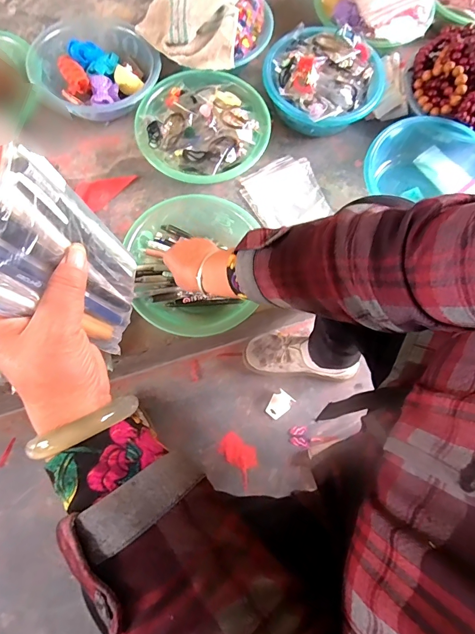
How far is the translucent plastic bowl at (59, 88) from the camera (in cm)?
72.5
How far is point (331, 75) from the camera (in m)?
0.670
